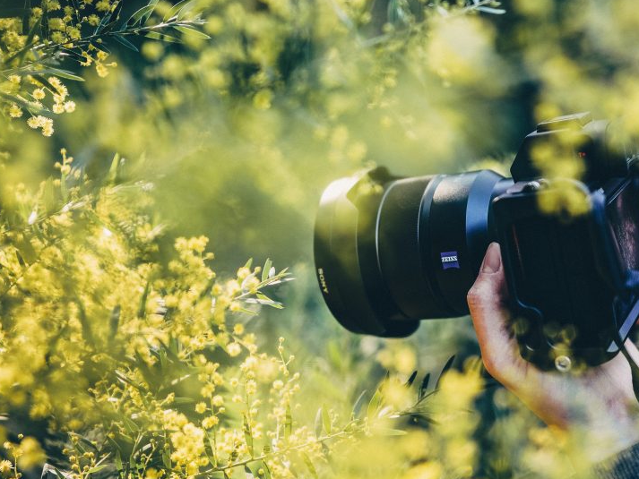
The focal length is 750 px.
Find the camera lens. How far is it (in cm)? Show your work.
Position in the image: (401, 247)
Opposite edges: (323, 295), (512, 182)
Size in pixels = sqrt((512 - 323)**2 + (295 - 182)**2) = 220 px
True size ~ 13.3 cm
Depth = focal length * true size / size in pixels = 750 * 13.3 / 220 = 45.3 cm
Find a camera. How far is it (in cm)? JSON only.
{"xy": [531, 226], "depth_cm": 36.8}
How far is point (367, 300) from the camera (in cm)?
45.3
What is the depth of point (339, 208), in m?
0.46
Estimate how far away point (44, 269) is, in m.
0.37
